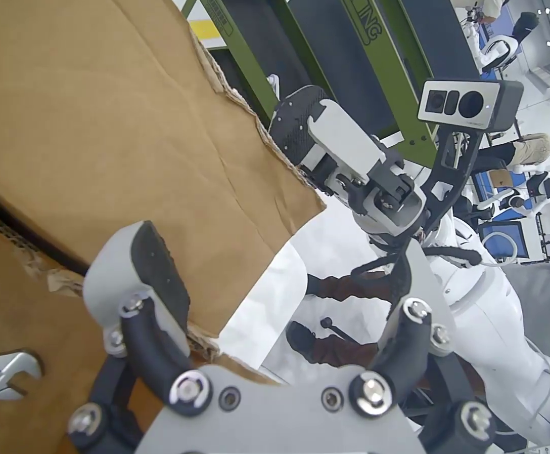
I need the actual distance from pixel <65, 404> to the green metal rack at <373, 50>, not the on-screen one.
~2.4 ft
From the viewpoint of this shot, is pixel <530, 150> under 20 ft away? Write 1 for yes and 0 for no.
1
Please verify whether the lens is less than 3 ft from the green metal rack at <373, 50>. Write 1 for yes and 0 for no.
1
